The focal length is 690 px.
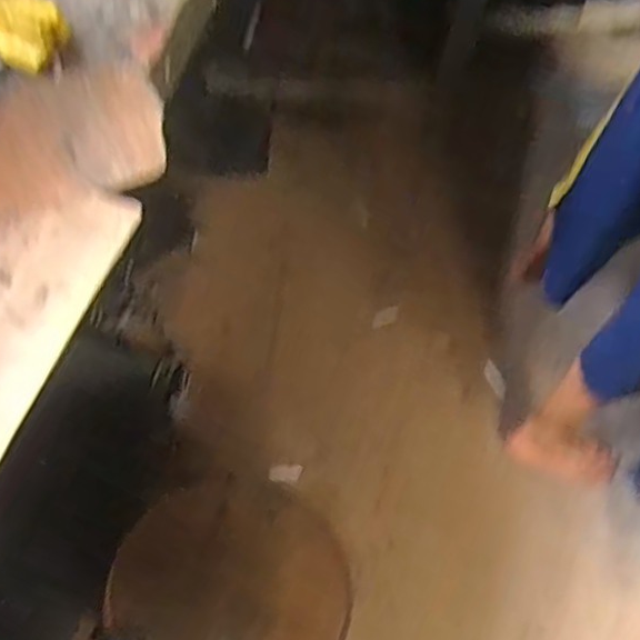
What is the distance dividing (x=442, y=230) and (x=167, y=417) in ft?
2.626

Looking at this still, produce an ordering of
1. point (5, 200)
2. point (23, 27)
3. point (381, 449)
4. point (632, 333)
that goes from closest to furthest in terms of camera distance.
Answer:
point (5, 200), point (23, 27), point (632, 333), point (381, 449)

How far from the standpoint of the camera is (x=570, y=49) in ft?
6.605

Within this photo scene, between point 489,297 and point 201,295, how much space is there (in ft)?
2.139

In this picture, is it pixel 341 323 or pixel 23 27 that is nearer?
pixel 23 27

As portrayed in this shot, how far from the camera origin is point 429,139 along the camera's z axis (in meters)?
1.808

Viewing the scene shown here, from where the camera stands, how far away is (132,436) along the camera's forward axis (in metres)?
1.227

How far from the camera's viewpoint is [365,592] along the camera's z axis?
4.182 feet

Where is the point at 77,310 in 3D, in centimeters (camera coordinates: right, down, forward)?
(-22.3, -0.5, 63.0)

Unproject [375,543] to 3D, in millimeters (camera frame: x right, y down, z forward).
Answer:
(111, 455, 1334)

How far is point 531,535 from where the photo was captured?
1.348 m

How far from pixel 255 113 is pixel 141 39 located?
0.935 m

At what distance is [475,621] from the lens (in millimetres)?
1255

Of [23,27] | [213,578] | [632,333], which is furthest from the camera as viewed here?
[632,333]

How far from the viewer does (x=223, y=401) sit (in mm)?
1466

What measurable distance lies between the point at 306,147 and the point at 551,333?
734 mm

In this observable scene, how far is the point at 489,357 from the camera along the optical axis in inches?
62.43

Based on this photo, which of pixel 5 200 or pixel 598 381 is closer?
pixel 5 200

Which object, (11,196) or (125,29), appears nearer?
(11,196)

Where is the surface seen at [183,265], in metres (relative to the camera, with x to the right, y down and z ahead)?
(-0.309, -0.112, 1.585)

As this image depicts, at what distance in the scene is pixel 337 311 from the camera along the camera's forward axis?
160.1 cm

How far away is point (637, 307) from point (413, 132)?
0.856 m

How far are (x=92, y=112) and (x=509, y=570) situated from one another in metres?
1.083
